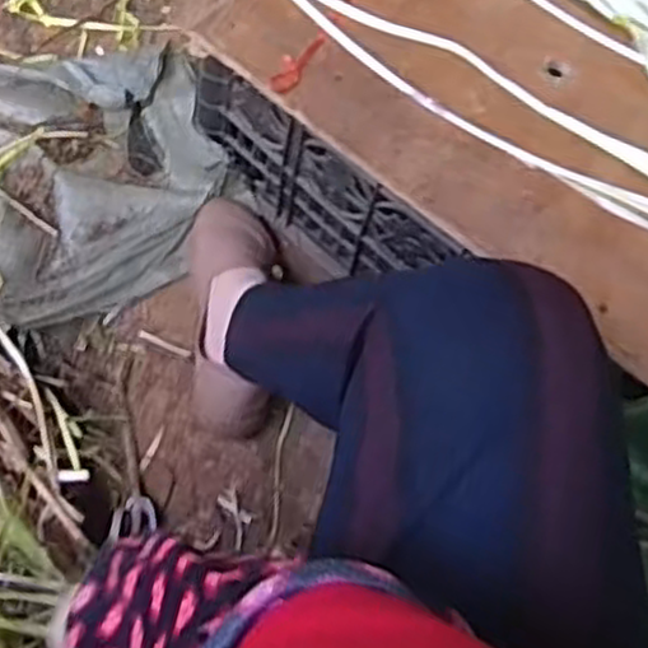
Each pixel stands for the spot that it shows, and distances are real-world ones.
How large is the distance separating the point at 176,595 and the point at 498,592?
0.478 ft

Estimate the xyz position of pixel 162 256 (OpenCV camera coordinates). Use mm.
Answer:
(-170, -70, 948)

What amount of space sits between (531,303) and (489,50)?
0.33 meters

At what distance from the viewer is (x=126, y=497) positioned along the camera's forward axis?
0.85m

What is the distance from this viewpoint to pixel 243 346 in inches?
30.43

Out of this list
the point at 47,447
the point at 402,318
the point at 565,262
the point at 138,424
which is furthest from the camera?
the point at 138,424

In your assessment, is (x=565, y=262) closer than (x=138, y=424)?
Yes

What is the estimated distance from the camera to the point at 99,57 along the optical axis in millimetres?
1013

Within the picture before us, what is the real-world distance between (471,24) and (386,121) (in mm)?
125

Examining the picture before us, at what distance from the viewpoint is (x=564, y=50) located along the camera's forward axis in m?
0.75

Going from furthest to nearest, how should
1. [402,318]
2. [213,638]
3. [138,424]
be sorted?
1. [138,424]
2. [402,318]
3. [213,638]

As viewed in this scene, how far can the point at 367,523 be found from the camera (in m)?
0.51

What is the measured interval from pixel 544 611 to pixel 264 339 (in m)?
0.31

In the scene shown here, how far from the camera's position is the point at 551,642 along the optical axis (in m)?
0.47

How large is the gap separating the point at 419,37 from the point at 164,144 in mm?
369

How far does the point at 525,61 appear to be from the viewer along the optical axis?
2.440ft

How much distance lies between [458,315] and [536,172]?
24.1 cm

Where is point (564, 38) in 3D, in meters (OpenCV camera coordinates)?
(0.192, -0.232, 0.749)

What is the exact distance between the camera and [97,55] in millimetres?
1020

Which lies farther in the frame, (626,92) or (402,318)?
(626,92)

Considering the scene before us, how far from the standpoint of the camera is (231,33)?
71.2cm

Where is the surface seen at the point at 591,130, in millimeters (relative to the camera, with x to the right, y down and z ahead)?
(198, -149, 716)

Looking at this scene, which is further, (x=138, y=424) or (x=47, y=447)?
(x=138, y=424)
